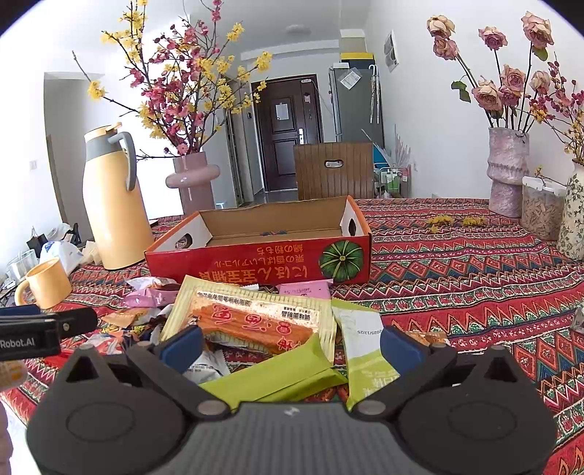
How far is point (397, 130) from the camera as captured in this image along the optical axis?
2.192 m

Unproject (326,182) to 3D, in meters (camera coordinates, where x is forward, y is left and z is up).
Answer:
(1.308, -0.168, 0.406)

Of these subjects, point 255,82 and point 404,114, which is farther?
point 255,82

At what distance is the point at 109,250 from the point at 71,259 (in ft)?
0.547

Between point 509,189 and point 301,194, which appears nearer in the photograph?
point 509,189

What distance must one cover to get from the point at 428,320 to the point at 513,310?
0.413 feet

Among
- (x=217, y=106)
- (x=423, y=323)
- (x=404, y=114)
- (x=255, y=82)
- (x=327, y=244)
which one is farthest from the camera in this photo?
(x=255, y=82)

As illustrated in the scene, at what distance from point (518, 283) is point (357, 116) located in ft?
10.021

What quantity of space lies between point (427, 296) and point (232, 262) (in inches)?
10.34

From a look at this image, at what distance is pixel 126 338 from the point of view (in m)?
0.219

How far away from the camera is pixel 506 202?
0.553 m

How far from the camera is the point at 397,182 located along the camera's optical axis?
75.45 inches

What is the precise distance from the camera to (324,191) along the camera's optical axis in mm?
1322

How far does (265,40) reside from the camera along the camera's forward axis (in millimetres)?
3262

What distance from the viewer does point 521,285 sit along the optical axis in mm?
295

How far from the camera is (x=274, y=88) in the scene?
13.469ft

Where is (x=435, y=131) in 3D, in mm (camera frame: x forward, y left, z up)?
(1326, -857, 792)

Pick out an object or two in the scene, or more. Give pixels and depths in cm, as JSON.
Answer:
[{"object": "green packet", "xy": [277, 376], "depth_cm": 19.8}]
